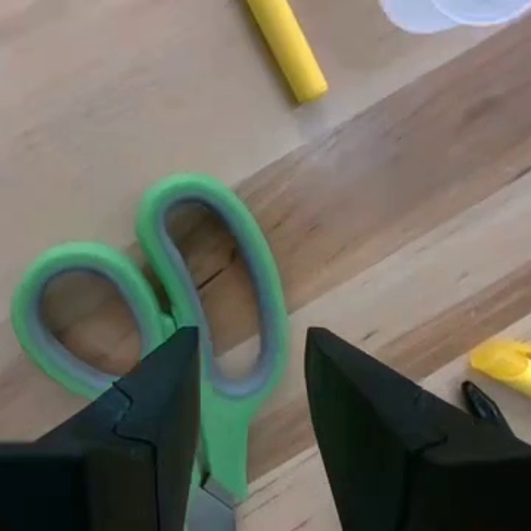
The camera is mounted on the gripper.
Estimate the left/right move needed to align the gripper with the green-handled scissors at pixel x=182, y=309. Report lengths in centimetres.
left 2.0 centimetres
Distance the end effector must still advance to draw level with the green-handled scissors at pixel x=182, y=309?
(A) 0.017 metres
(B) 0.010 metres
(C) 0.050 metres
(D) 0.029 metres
(D) 0.029 metres
